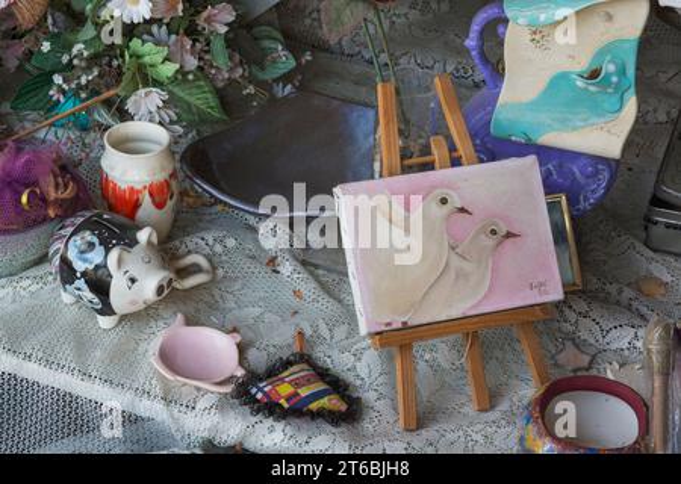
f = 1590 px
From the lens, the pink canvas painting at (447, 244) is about 1.25 m away.
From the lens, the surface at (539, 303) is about 1.26 m away.
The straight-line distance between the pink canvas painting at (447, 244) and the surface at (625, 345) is 0.21 m.
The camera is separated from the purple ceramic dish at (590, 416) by 1.20 m.
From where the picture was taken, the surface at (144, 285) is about 1.32 m away.
